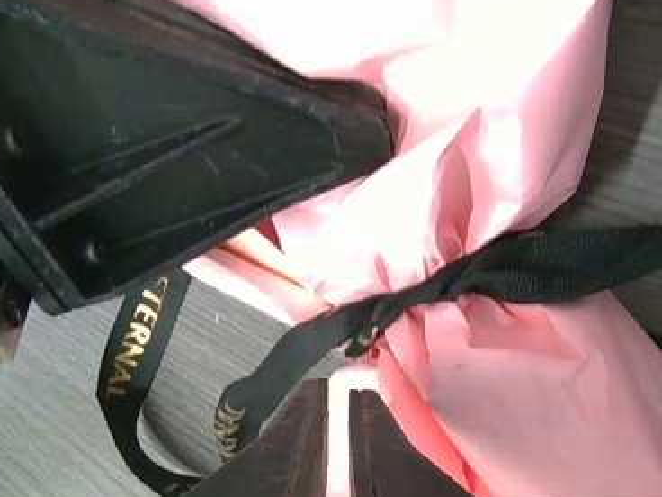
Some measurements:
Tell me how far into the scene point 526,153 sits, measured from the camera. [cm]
14.7 cm
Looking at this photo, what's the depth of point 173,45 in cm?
14.5 cm
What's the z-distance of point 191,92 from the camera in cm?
14.9 cm
